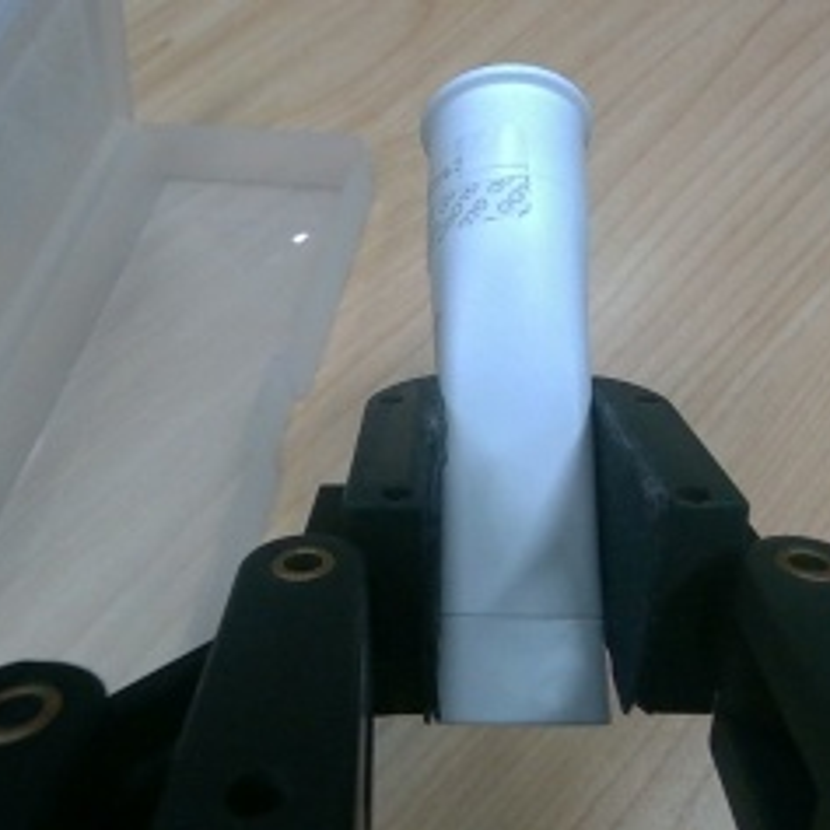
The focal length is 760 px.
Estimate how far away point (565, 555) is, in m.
0.09
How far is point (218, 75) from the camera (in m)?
0.26
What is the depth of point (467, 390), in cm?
9.7
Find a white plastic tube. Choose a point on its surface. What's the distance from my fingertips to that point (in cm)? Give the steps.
Where the fingertips would meet: pixel (506, 471), depth ~ 11.4 cm
White plastic tube: pixel (506, 131), depth ~ 10.7 cm
Forward = object depth - fingertip depth = 10.7 - 11.4 = -0.7 cm
Right of the fingertips ~ -0.1 cm
Down from the fingertips ~ -4.8 cm
Straight-line distance = sqrt(forward**2 + right**2 + down**2) = sqrt((-0.7)**2 + (-0.1)**2 + (-4.8)**2) = 4.9 cm
